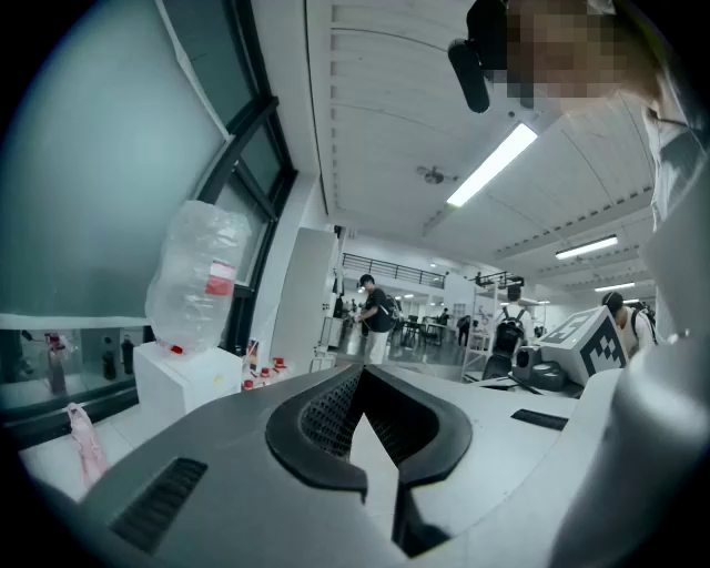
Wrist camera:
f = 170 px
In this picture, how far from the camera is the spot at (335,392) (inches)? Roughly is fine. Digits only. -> 3
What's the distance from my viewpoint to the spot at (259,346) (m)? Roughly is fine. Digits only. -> 1.25
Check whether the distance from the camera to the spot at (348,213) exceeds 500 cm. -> no
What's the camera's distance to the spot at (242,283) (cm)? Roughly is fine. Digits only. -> 137
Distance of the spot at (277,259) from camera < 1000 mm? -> no
